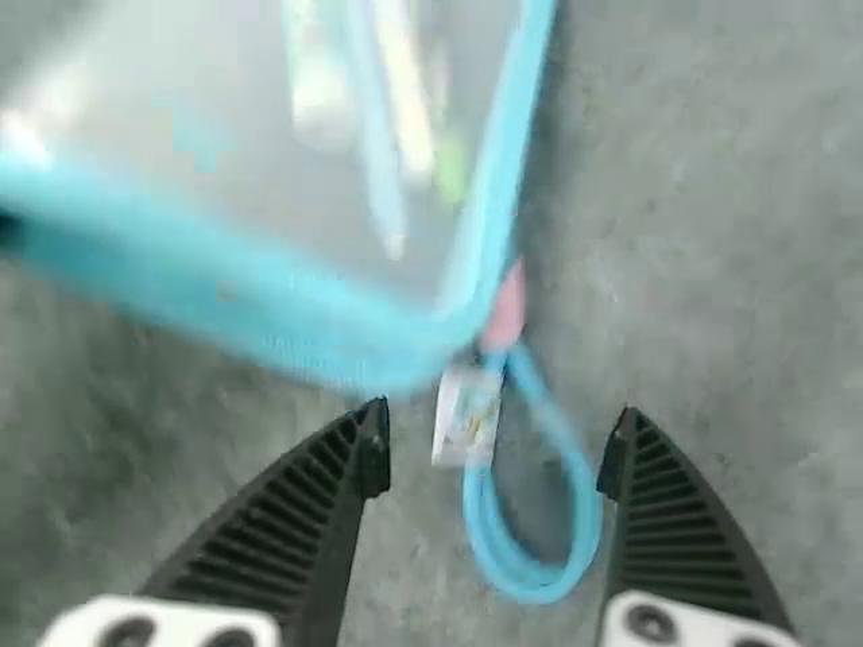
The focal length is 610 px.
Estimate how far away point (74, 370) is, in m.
0.210
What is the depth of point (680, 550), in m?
0.088
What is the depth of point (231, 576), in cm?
8.3
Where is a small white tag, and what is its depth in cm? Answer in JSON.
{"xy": [465, 411], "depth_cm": 21.6}
